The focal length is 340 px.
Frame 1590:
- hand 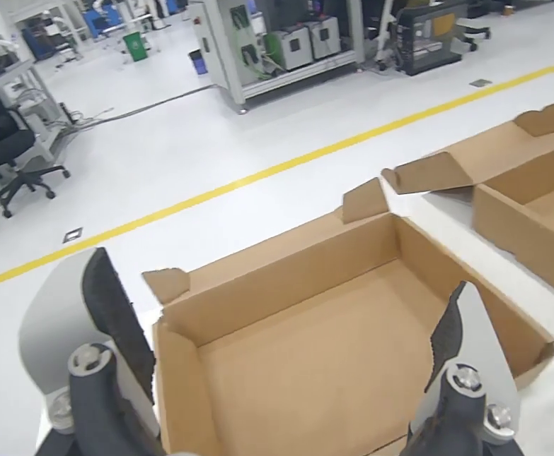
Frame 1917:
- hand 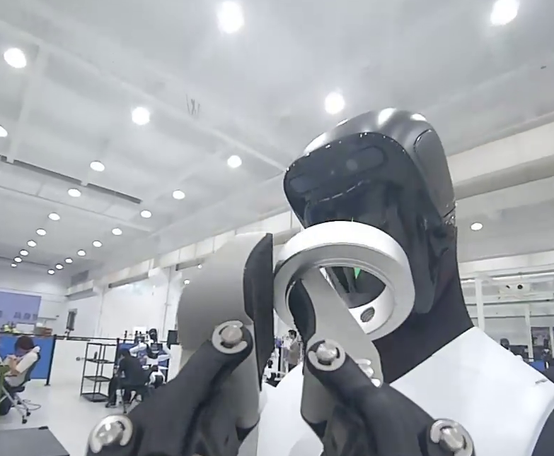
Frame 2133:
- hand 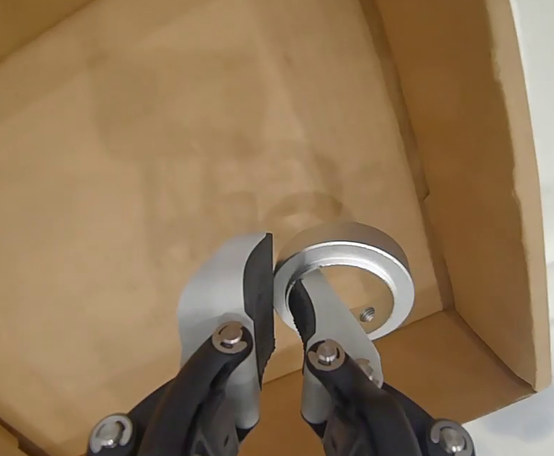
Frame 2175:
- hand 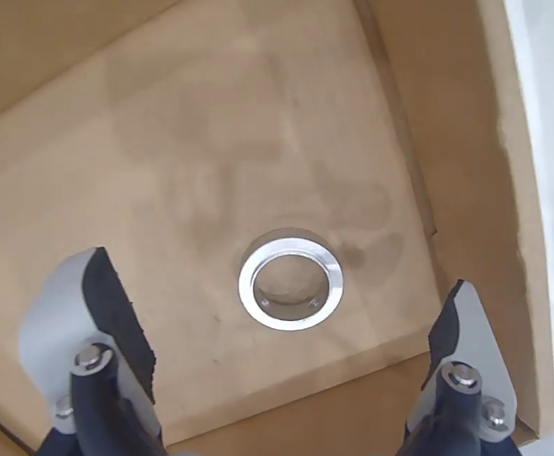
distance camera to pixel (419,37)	0.1 m
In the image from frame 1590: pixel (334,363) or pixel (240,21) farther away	pixel (240,21)
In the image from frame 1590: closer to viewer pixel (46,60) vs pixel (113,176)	pixel (113,176)
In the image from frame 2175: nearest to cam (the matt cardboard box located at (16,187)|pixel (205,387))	the matt cardboard box located at (16,187)
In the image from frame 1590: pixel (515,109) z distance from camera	2.1 m
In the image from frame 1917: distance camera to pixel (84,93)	4.6 m
